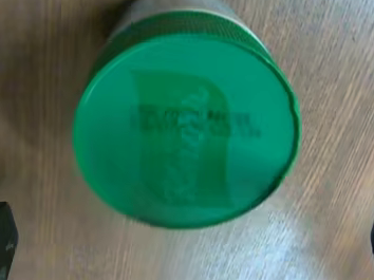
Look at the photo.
Operator: What translation of the gripper, in its own frame, lands the fingertips on the green-lidded jar at pixel (x=185, y=132)? Tell me briefly.
Robot: 3 mm left, 21 mm up and 12 mm forward, relative to the hand.
